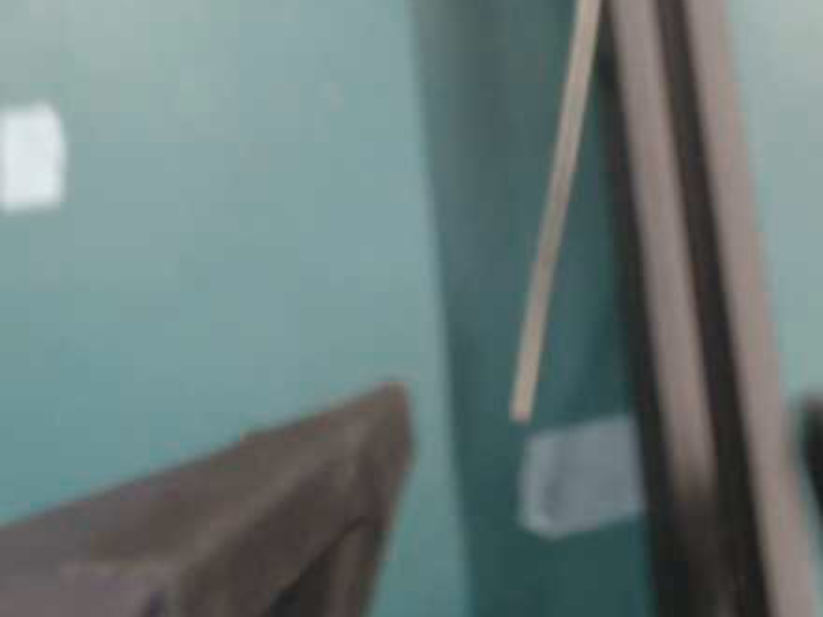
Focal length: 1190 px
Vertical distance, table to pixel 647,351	3.0 centimetres.
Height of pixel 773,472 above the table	3.5 centimetres.
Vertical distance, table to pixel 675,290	3.4 centimetres.
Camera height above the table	19.9 centimetres.
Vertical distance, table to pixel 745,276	3.6 centimetres.
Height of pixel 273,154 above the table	0.0 centimetres.
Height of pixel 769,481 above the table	3.6 centimetres.
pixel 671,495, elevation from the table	2.9 centimetres.
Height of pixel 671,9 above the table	3.2 centimetres.
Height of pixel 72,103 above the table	0.0 centimetres.
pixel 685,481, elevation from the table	3.2 centimetres.
